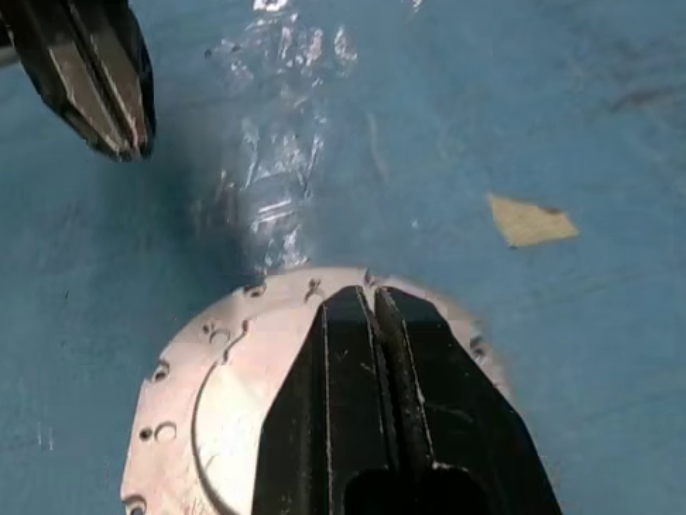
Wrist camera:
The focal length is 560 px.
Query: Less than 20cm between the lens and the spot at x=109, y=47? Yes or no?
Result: yes
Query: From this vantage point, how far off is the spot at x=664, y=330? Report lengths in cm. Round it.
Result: approx. 18cm
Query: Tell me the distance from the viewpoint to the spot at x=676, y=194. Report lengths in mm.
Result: approx. 213mm
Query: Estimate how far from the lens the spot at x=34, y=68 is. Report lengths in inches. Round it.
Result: approx. 5in
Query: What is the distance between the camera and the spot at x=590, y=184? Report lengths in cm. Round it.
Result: approx. 22cm
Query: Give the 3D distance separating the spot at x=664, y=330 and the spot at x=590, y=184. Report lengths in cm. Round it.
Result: approx. 7cm
